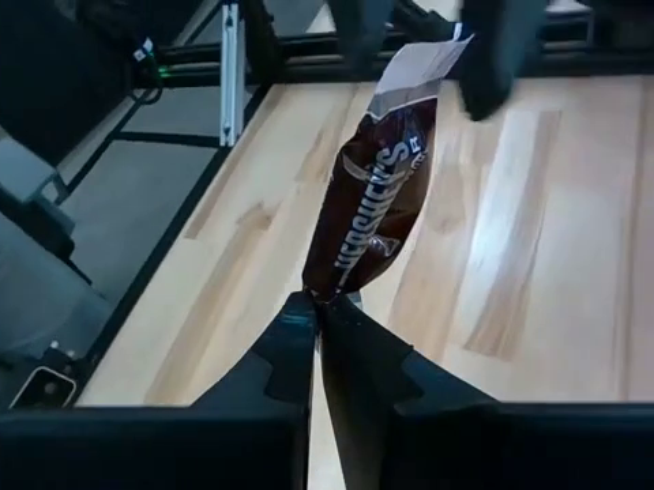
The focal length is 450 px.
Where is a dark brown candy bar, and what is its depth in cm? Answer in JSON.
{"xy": [380, 178], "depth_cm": 8.5}
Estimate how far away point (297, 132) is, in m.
0.488
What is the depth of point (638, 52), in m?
0.371
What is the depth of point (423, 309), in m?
0.320
